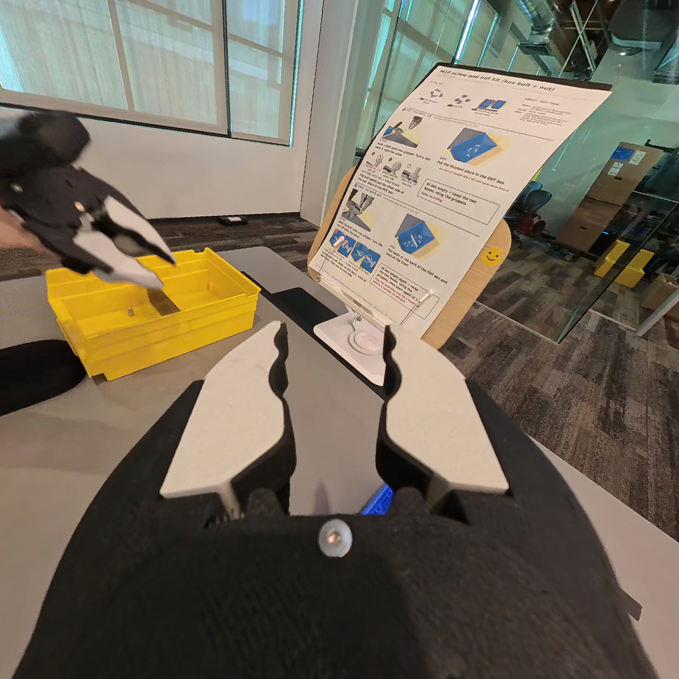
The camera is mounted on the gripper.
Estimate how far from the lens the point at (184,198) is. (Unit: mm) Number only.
2703
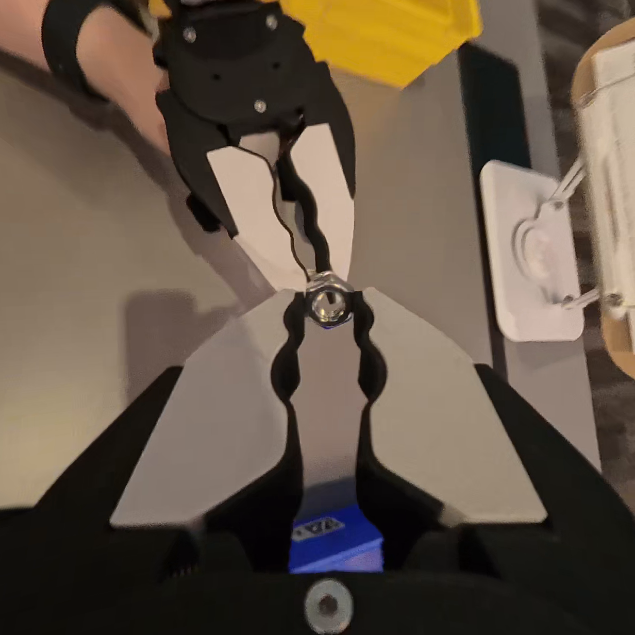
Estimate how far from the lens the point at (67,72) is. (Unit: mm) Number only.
247
